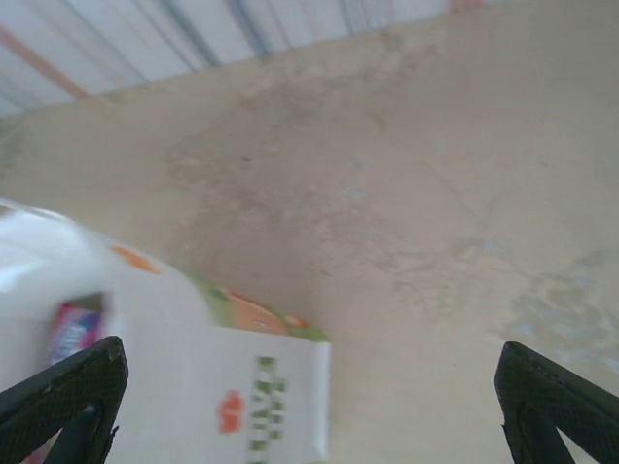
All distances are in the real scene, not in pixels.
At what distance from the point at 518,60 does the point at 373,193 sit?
0.215 meters

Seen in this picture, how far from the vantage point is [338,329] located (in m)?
0.390

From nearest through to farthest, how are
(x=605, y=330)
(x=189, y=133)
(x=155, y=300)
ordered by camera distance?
1. (x=155, y=300)
2. (x=605, y=330)
3. (x=189, y=133)

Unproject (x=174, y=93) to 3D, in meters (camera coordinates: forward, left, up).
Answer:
(0.585, 0.207, 0.213)

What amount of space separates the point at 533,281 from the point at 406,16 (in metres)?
0.351

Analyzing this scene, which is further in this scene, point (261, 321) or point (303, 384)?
point (303, 384)

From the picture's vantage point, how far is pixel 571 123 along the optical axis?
1.236ft

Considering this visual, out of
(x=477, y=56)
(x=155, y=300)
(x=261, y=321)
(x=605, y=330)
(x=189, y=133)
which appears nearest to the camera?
(x=155, y=300)

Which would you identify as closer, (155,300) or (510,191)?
(155,300)

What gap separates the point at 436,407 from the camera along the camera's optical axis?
340 millimetres

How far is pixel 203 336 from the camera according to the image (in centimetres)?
22.1

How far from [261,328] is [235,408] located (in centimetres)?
5.9

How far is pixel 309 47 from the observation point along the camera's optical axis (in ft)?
1.716

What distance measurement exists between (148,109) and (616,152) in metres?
0.601

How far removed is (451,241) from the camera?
38.0 centimetres

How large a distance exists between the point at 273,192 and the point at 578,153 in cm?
32.2

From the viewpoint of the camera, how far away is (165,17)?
1.635 feet

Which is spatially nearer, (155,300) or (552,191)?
(155,300)

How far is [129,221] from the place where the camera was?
0.532 m

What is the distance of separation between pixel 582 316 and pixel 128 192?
1.832 feet

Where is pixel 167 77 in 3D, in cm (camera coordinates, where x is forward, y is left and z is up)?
(60.3, 22.5, 24.6)

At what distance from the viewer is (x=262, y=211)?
46.5 centimetres

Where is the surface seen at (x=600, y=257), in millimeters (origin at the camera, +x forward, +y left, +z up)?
(334, -254, -22)
